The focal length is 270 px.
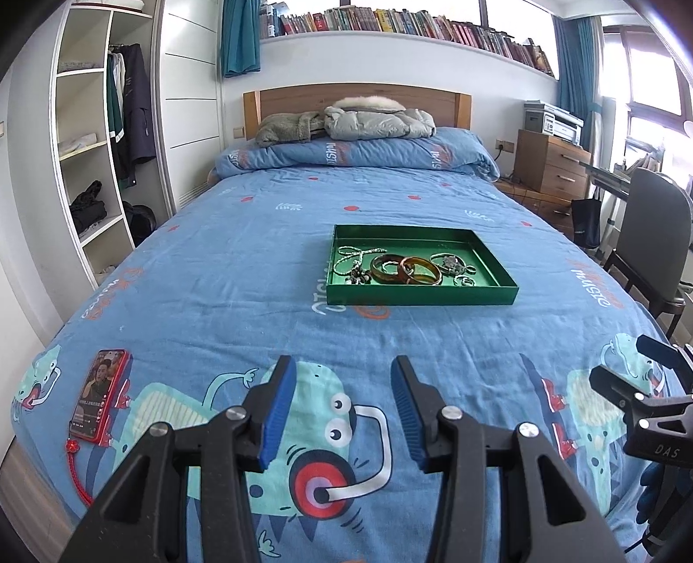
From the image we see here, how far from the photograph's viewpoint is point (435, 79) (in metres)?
1.395

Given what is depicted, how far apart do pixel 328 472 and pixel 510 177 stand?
7.118 ft

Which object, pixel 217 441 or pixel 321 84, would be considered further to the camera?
pixel 321 84

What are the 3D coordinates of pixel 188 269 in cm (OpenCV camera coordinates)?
(-31.9, -2.6, 47.7)

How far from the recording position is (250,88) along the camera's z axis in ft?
4.800

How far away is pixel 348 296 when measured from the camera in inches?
14.61

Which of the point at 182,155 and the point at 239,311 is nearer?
the point at 239,311

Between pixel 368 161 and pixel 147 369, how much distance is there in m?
1.271

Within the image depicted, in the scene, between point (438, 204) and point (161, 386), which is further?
point (438, 204)

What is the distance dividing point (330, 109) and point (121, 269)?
48.89 inches

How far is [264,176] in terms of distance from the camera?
1.168m

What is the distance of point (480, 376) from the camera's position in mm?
273

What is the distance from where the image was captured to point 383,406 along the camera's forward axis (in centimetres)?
25.5

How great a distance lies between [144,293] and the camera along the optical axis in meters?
0.420

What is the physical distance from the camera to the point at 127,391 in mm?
248

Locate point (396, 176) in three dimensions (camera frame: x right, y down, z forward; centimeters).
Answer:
(22.2, -46.5, 110.9)

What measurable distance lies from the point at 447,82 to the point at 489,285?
1763 millimetres

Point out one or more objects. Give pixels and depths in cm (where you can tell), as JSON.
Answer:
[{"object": "silver watch", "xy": [449, 263], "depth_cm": 45.1}, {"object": "green tray", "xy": [498, 270], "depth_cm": 42.0}, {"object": "chair", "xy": [654, 241]}, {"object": "silver chain necklace", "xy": [354, 254]}, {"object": "red-cased phone", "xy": [100, 397]}]
